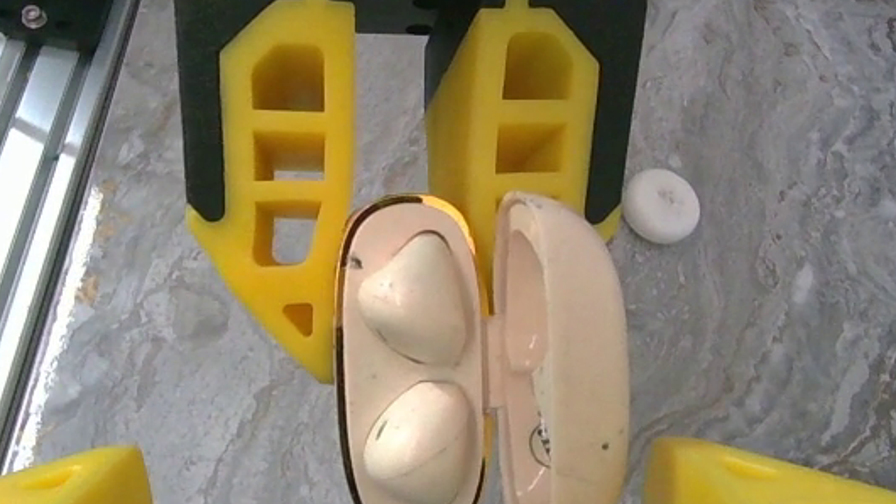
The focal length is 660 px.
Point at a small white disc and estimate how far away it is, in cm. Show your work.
Pixel: (661, 205)
Edges: (661, 169), (661, 244)
Size in pixels = 244 - 169 = 75 px
Real size ≈ 4.8 cm
Depth = focal length × real size / size in pixels = 660 × 4.8 / 75 = 42.2 cm
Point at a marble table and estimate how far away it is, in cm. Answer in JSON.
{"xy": [793, 70], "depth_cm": 50.9}
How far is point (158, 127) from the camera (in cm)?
38.2
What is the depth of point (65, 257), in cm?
34.3
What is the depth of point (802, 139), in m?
0.481
